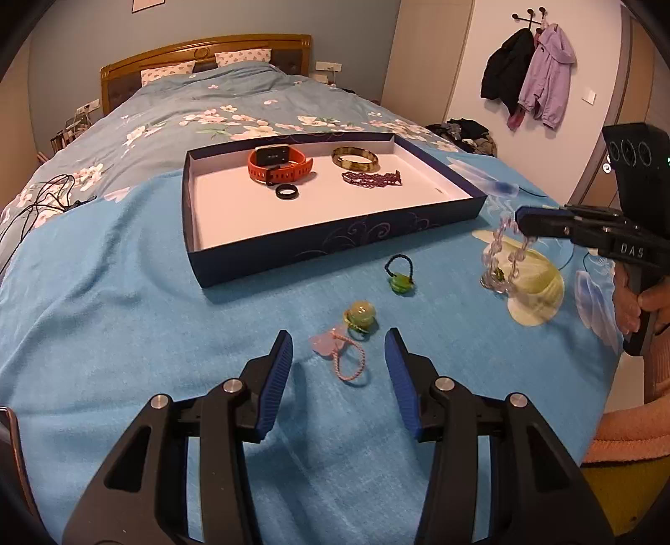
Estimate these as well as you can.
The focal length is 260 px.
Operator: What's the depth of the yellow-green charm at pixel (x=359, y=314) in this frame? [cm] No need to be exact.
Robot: 15 cm
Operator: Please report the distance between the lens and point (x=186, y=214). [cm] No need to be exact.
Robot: 16 cm
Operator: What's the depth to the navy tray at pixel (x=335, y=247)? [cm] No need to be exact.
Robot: 19 cm
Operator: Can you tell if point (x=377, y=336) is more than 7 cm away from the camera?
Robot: yep
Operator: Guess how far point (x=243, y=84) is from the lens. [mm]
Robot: 1223 mm
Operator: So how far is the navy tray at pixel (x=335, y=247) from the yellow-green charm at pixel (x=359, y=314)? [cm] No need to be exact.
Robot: 6 cm
